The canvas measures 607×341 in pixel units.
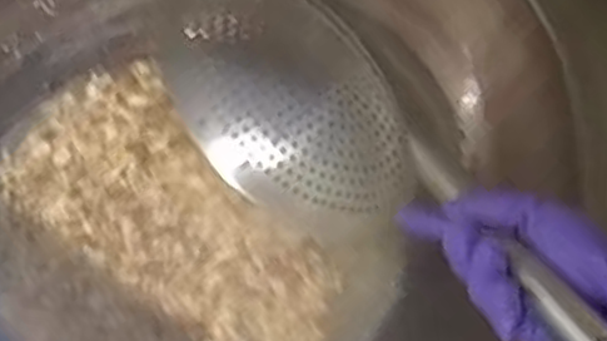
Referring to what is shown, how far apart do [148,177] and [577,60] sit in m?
0.463

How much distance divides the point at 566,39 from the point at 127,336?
52.0 centimetres

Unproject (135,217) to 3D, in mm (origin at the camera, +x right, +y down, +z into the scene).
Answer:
(-178, 50, 926)

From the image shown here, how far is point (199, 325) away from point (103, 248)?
13.7 cm

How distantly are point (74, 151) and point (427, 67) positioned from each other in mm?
400

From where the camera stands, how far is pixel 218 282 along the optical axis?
0.879 m

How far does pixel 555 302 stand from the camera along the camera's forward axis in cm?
50.6

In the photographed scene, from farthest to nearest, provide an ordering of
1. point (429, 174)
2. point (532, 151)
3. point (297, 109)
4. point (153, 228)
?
point (153, 228), point (297, 109), point (532, 151), point (429, 174)

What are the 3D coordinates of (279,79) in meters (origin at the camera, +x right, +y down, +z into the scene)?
(-0.022, -0.086, 0.822)

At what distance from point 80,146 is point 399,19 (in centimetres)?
38.0

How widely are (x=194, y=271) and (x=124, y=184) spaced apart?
0.134m

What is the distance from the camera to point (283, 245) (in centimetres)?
89.1

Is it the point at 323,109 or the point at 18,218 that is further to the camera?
the point at 18,218

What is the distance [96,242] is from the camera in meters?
0.914

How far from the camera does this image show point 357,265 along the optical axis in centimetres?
86.4

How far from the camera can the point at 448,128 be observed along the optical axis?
0.906 meters

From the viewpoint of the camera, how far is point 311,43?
810mm

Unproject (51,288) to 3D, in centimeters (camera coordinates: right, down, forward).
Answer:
(-25.6, 12.0, 88.9)

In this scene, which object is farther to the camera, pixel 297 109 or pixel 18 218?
pixel 18 218

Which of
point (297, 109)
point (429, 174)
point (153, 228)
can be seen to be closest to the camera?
point (429, 174)

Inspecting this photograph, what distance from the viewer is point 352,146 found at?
811 mm

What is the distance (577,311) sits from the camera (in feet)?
1.625
